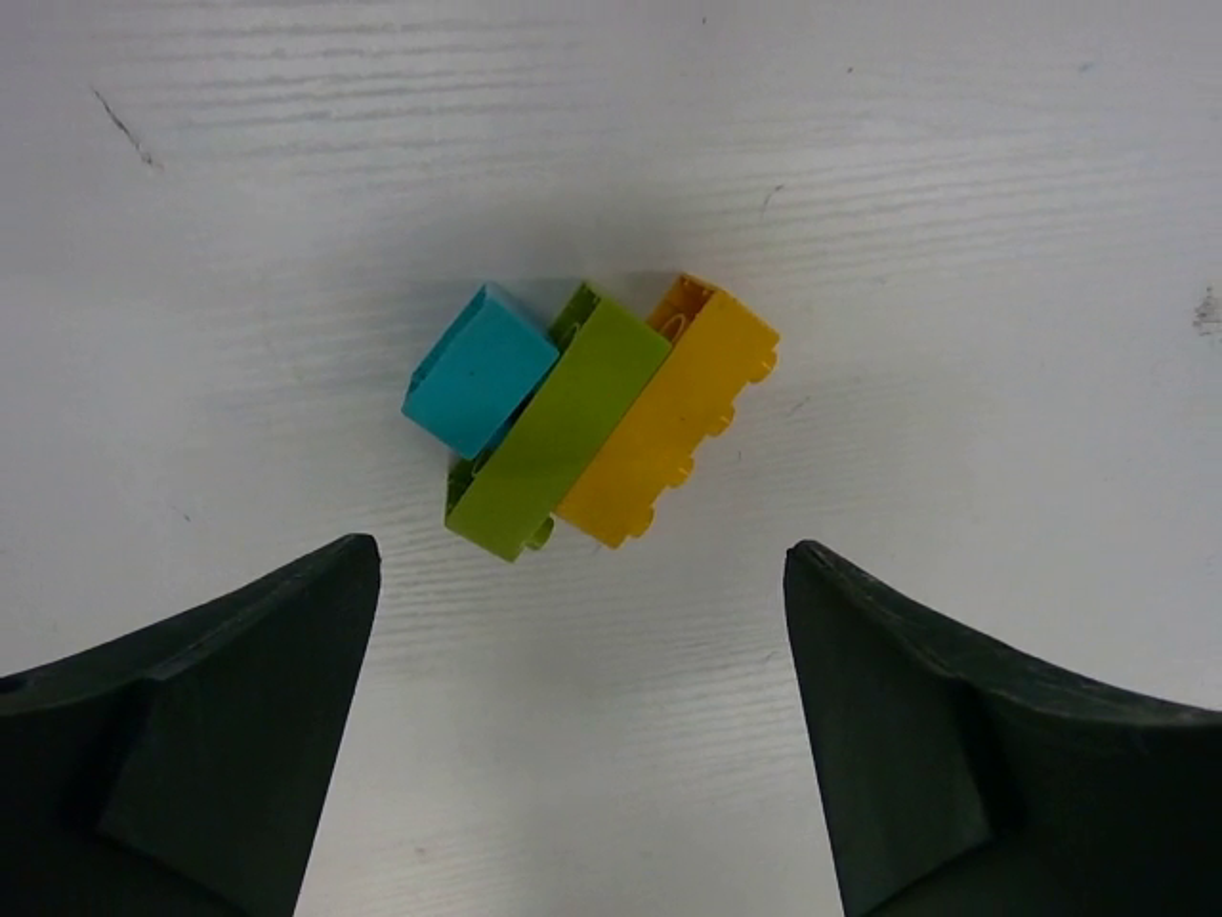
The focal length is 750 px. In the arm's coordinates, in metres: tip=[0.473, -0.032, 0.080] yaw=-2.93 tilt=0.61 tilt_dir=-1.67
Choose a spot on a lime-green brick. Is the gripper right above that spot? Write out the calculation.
Lime-green brick: at (506, 491)
Spot straight below the gripper: (556, 512)
Gap right in the image ~ -0.011 m
Gap up in the image ~ 0.005 m
Image right, in the arm's axes = (cos(yaw), sin(yaw)) = (cos(-2.93), sin(-2.93)) = (-0.978, -0.210)
Image up, in the arm's axes = (-sin(yaw), cos(yaw)) = (0.210, -0.978)
Move = gap right * image right + gap up * image up = -0.011 * (-0.978, -0.210) + 0.005 * (0.210, -0.978) = (0.012, -0.003) m
Goal = tip + move = (0.473, -0.032) + (0.012, -0.003) = (0.485, -0.035) m
Distance to move = sqrt(0.012**2 + (-0.003)**2) = 0.012 m
Lined up (within 0.02 m)? 0.012 < 0.02, so yes
